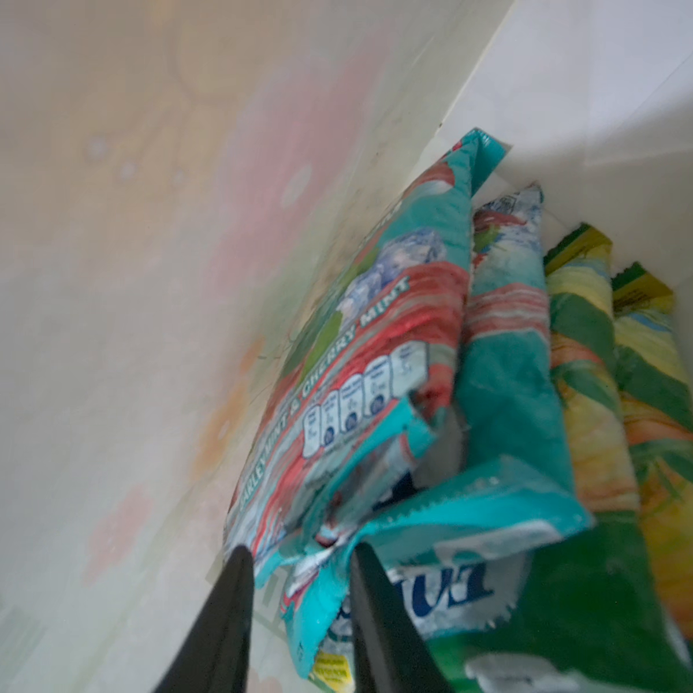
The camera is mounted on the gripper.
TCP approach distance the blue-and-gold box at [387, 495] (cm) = no blue-and-gold box in view
